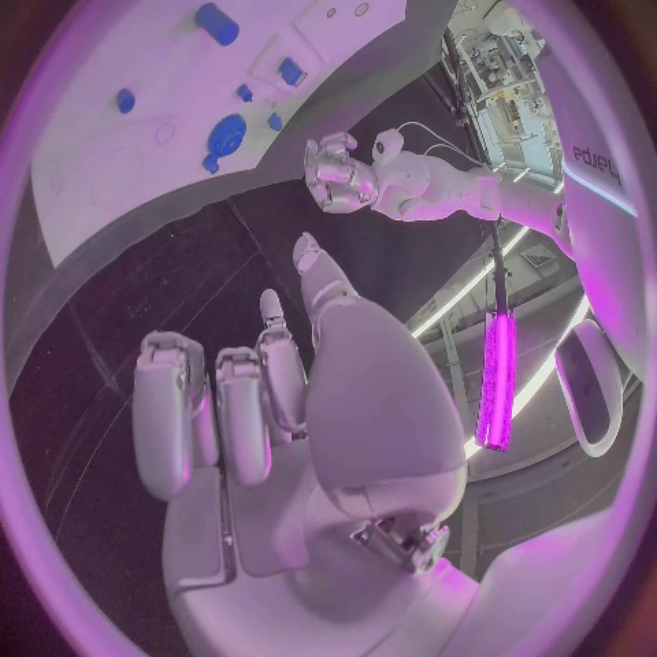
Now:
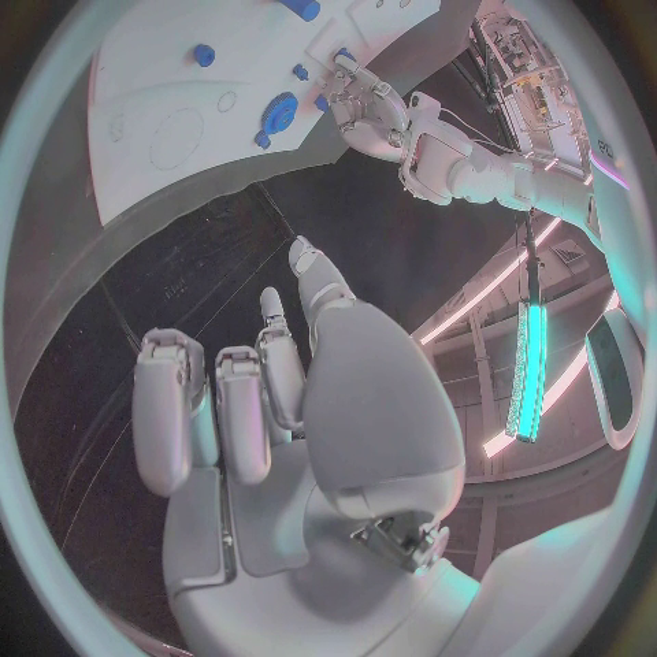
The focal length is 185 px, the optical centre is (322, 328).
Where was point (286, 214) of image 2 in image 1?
[253, 228]
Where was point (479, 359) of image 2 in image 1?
[452, 363]
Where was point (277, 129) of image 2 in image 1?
[225, 152]
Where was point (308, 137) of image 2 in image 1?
[265, 155]
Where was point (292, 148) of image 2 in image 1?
[248, 167]
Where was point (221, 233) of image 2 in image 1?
[185, 249]
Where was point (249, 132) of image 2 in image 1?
[196, 157]
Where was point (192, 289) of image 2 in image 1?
[156, 308]
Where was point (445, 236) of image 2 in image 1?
[413, 247]
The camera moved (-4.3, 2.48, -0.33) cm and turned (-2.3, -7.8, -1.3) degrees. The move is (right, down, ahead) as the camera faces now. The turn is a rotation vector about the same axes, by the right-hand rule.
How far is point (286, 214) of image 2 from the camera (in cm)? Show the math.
In image 1: (253, 228)
Lens distortion: too large to triangulate
Depth by eye ≈ 97.9 cm
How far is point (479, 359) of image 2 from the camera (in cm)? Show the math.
In image 1: (452, 363)
Lens distortion: too large to triangulate
Depth by eye ≈ 196.9 cm
